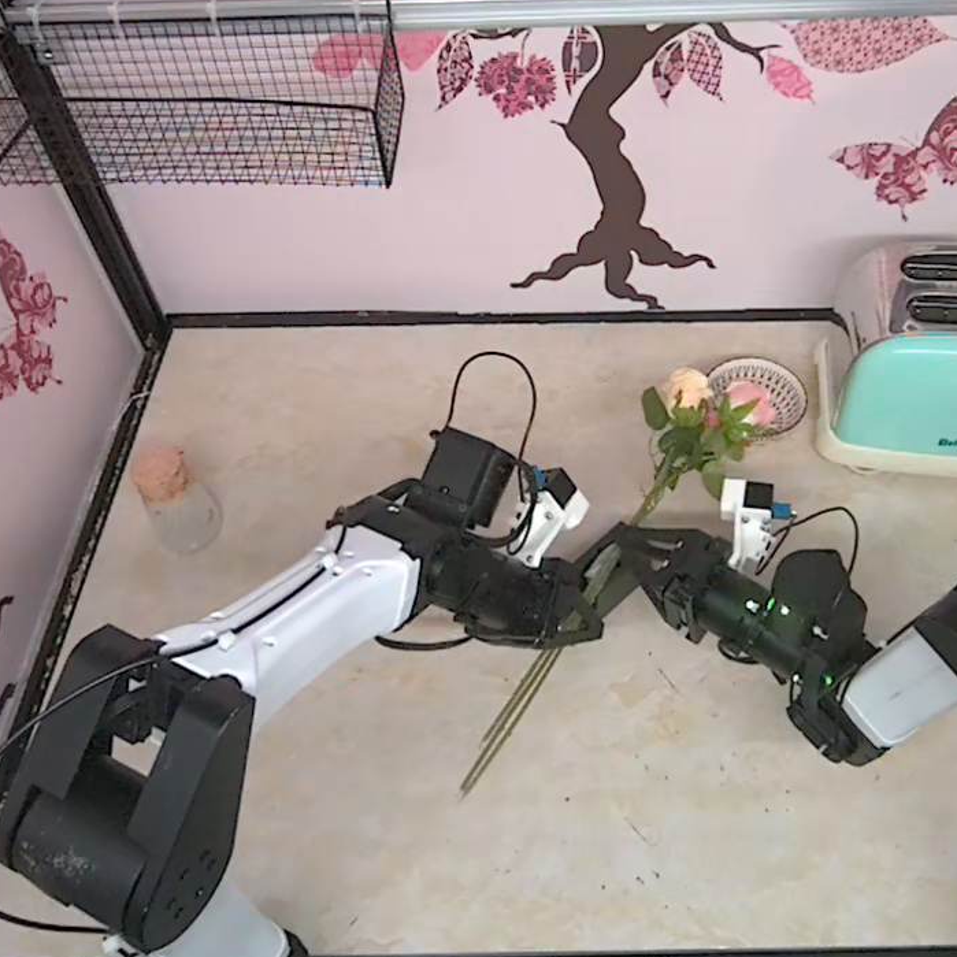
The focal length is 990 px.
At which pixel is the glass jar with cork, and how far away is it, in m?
(185, 516), 0.988 m
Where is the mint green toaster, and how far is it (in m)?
(942, 378), 1.006 m
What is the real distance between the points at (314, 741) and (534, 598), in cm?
29.1
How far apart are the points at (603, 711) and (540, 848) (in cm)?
13.2
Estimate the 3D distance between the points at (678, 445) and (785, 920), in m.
0.419
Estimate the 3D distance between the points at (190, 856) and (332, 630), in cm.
13.7
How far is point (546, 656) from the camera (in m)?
0.820
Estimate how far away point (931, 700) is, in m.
0.656
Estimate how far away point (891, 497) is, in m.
1.069
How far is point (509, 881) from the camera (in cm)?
82.5
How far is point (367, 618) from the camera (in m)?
0.599
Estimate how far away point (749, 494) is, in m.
0.884
